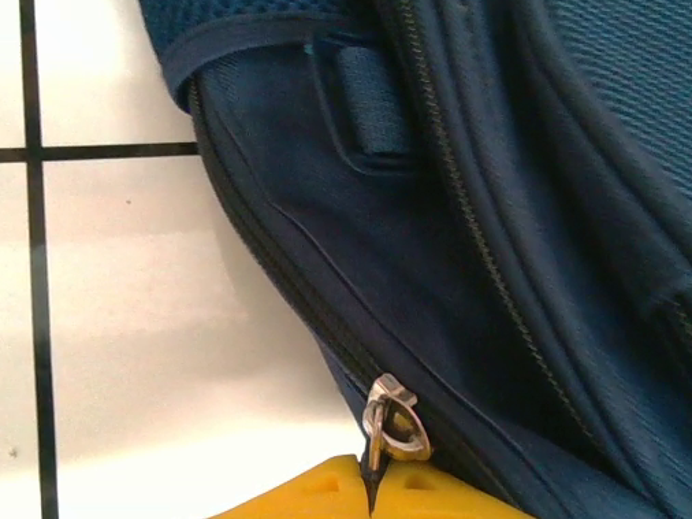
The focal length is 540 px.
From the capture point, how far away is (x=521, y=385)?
0.090m

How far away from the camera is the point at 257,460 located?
138 millimetres

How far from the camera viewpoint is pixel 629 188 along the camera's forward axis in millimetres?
85

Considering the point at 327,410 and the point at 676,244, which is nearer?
the point at 676,244

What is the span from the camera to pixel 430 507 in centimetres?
7.1

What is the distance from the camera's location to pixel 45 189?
0.473 ft

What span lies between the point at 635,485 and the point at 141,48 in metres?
0.160

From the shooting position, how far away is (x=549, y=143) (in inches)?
3.60

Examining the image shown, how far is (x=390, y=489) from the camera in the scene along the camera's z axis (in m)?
0.076

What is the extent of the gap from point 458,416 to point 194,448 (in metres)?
0.079

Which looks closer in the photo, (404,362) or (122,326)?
(404,362)

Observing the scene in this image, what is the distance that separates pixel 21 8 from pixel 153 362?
0.341 ft

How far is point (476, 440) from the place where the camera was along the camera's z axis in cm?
8.5

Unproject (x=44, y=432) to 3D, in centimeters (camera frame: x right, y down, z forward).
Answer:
(-7.4, 4.2, 13.1)

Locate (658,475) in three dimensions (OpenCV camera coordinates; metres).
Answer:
(0.051, 0.035, 0.084)

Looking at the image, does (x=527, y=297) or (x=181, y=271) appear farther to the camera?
(x=181, y=271)

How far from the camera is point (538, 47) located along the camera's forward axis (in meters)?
0.091

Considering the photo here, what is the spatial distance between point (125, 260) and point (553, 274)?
108mm

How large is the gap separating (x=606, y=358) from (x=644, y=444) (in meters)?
0.015

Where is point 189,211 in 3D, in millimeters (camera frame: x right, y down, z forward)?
(-43, -13, 150)

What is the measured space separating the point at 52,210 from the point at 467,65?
0.112 metres
